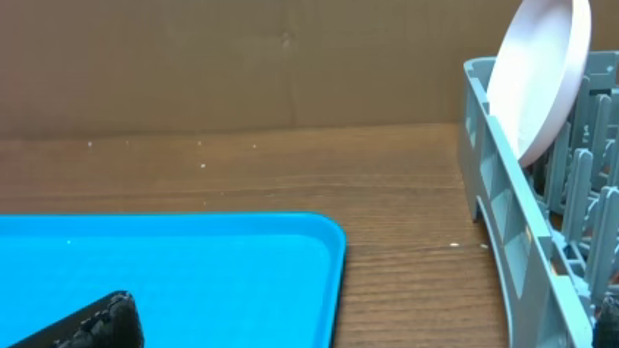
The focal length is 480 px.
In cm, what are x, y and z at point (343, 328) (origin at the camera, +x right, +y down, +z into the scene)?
(2.5, 10.6, 33.6)

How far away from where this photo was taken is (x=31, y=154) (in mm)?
683

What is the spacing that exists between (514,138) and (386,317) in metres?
0.204

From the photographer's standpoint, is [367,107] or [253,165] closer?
[253,165]

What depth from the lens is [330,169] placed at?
0.538 m

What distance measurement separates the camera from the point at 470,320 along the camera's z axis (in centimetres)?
32.2

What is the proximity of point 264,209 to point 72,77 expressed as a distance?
36.7 cm

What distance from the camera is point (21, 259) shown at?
1.516 feet

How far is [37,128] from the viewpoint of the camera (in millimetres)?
719

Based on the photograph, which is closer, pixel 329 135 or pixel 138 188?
pixel 138 188

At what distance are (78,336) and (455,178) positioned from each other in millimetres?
447

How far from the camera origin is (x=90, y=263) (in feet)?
1.444

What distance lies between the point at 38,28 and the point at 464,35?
1.775ft

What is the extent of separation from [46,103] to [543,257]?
2.252ft

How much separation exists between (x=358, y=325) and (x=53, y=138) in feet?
1.895

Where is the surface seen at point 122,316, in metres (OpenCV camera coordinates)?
(-0.035, 0.027, 0.096)

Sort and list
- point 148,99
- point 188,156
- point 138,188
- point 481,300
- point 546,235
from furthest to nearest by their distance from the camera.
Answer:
point 148,99 > point 188,156 > point 138,188 > point 481,300 > point 546,235

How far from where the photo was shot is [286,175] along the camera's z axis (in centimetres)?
54.1

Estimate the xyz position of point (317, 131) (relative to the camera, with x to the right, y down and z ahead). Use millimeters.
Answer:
(12, -57, 634)

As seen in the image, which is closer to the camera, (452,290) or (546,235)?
(546,235)

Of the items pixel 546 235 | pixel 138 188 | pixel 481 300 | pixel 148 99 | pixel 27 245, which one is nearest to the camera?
pixel 546 235

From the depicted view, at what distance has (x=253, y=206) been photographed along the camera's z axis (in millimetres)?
493

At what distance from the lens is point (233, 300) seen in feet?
1.227
